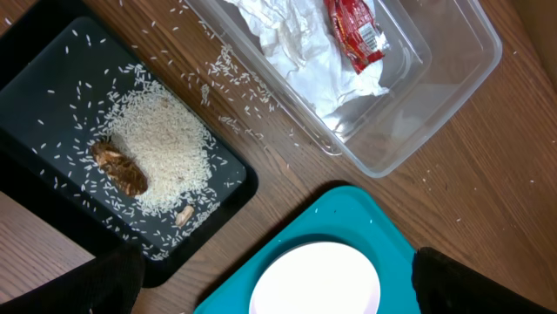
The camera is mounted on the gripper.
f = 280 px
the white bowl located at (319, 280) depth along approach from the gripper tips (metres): 0.208
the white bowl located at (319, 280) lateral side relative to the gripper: right
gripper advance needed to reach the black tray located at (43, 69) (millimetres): 220
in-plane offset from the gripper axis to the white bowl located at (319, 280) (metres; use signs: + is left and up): [-0.055, -0.253]
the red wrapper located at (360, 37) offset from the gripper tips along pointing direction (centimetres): 27.1
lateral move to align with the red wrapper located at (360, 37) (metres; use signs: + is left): -0.089
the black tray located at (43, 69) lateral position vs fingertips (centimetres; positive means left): 23.8
